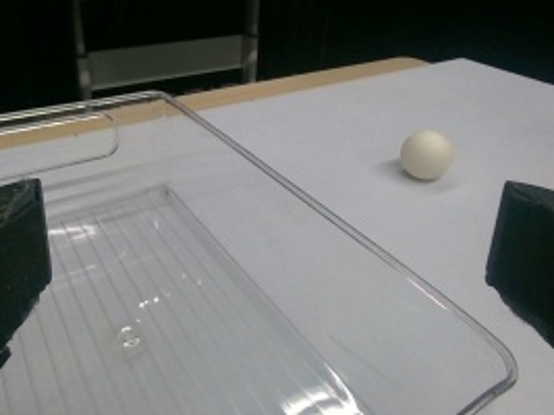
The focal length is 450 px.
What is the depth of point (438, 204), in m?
0.35
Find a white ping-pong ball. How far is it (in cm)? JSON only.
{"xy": [428, 152], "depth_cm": 35.6}
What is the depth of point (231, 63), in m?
2.04
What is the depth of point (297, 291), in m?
0.27
